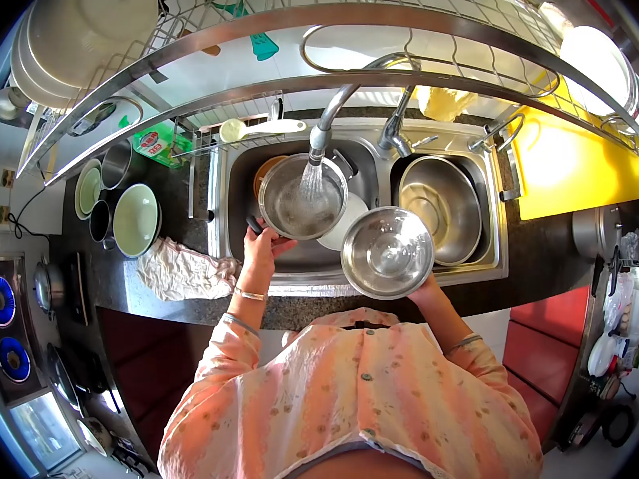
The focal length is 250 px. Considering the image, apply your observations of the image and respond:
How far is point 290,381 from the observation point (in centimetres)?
24.9

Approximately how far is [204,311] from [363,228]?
485 mm

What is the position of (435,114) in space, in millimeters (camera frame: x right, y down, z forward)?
(275, -300, 481)

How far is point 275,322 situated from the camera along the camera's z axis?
0.590 meters

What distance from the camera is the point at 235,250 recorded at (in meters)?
0.621

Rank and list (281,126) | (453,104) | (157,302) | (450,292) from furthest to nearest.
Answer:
1. (157,302)
2. (450,292)
3. (453,104)
4. (281,126)

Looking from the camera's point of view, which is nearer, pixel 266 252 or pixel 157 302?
pixel 266 252

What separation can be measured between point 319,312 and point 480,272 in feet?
1.470

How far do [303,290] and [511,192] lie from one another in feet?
2.138

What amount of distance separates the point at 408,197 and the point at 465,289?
0.316 metres

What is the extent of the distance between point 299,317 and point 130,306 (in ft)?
2.116

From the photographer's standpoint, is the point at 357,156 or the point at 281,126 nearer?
the point at 281,126

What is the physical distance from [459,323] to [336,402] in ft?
0.989

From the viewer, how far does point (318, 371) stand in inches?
9.95

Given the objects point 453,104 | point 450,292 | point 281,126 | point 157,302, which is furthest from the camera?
point 157,302

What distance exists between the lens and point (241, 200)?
0.681 metres

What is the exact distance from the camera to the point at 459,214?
2.164 ft

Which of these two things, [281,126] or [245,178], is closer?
[281,126]

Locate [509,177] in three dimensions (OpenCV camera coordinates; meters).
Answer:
(0.562, -0.187, 0.544)

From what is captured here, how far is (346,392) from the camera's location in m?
0.228

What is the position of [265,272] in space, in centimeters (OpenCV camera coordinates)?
(-9.6, 5.9, 42.8)

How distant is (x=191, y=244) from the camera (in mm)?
613

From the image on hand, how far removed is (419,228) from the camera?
46.1cm
